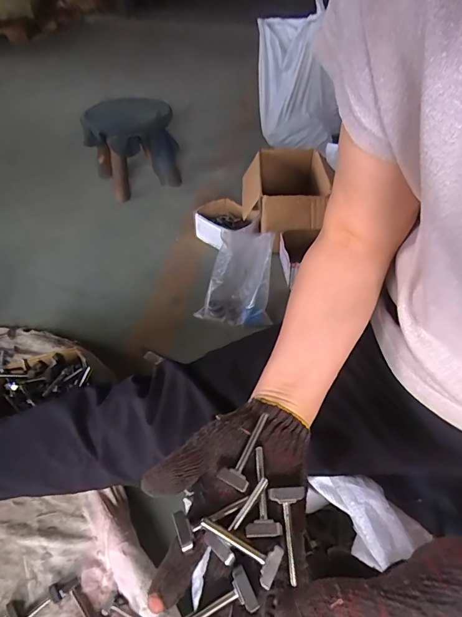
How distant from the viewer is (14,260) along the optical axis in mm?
957

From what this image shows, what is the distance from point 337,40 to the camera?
0.797 ft

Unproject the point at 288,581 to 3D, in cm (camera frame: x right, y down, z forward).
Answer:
(4.0, 18.9, 25.9)

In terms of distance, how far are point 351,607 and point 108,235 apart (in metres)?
1.04

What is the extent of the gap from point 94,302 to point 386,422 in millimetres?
707

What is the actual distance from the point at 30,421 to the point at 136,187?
0.94m

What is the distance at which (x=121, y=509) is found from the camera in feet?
1.79

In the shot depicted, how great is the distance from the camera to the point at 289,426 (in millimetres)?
312

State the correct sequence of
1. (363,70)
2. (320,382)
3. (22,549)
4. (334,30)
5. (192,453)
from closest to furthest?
(363,70), (334,30), (192,453), (320,382), (22,549)

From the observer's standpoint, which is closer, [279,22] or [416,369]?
[416,369]

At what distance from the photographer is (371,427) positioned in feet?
1.25

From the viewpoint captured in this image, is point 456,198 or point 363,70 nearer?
point 456,198

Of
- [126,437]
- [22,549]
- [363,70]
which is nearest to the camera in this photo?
[363,70]

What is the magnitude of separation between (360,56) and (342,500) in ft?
1.27

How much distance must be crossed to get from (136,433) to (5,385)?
1.148 feet

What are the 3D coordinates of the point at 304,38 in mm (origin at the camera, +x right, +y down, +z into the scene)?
(240, -887, 1226)

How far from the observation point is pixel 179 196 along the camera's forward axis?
126.9 cm

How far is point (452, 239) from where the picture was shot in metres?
0.20

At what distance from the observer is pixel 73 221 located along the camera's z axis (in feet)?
3.37

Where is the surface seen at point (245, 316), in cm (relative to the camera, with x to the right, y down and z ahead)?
(3.1, 1.7, 79.9)

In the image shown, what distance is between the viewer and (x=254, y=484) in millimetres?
284

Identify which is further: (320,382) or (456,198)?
(320,382)

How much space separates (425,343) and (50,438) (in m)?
0.44
